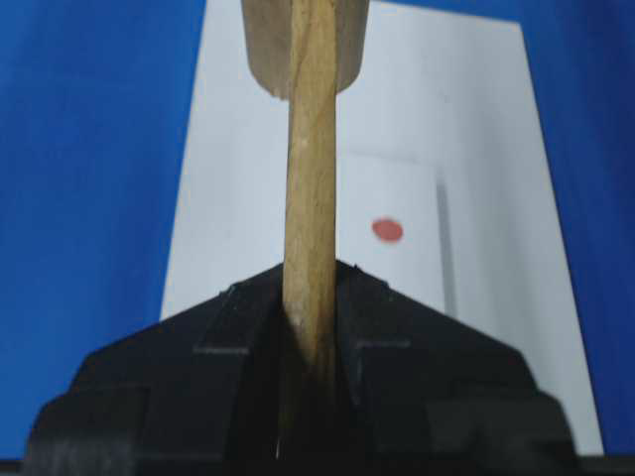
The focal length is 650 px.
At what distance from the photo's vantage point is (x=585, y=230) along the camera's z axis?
389mm

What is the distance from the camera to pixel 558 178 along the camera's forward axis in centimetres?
40.5

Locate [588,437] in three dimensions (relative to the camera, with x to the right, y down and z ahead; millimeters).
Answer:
(139, 97, 326)

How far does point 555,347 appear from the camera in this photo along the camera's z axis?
0.347m

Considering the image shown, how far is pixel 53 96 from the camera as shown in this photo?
0.373 m

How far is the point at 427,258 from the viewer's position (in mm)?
335

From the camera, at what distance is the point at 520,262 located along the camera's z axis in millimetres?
370

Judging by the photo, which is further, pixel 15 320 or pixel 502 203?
pixel 502 203

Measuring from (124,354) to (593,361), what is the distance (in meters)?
0.322

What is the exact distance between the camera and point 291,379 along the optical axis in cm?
12.0

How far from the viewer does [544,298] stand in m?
0.361

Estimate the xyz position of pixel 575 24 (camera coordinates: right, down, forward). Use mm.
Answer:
(192, -164, 472)

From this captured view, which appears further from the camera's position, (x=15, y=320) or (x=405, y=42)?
(x=405, y=42)

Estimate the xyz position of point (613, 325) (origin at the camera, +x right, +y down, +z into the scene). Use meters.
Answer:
(0.168, 0.044, 0.361)

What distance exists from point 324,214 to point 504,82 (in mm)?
349

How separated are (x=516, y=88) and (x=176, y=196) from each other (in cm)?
24.0

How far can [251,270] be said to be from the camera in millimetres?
338

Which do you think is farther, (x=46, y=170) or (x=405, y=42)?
(x=405, y=42)

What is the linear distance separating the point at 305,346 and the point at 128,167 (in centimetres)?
26.6

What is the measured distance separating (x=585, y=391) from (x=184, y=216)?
9.12 inches

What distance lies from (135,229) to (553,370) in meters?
0.233
